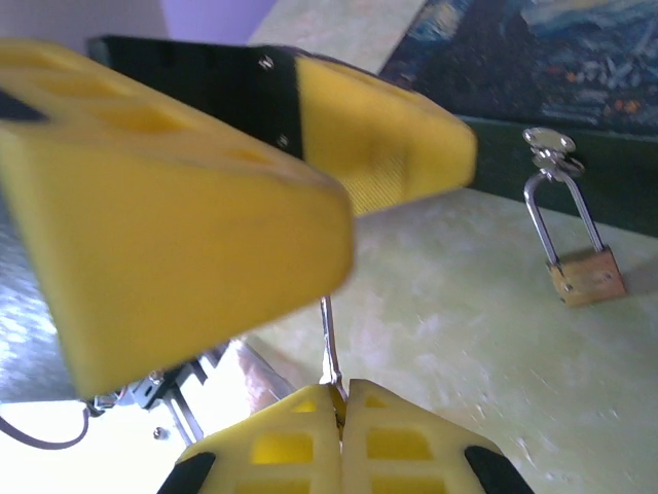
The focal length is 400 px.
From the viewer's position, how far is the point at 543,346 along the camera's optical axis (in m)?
0.217

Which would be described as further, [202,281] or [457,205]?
[457,205]

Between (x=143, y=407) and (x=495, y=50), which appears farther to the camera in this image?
(x=143, y=407)

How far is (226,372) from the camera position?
324 mm

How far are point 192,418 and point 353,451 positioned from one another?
32.4cm

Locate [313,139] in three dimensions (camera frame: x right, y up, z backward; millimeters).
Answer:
(-6, 36, -133)

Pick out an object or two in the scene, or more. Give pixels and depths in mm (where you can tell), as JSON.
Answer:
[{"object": "thin key", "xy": [329, 345]}, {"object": "padlock", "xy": [584, 276], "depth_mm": 201}]

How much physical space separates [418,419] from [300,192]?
0.048 m

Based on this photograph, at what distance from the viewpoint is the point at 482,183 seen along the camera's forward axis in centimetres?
26.6

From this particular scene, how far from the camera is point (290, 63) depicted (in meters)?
0.128

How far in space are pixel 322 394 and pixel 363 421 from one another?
14 mm

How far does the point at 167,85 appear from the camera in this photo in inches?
4.48

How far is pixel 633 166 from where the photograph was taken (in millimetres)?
168

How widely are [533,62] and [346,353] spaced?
8.18 inches

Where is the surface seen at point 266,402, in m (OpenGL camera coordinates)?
(-0.046, -0.110, -0.283)

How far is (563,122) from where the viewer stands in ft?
0.566

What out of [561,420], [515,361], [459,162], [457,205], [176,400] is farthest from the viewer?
[176,400]

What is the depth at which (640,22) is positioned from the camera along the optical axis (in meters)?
0.173
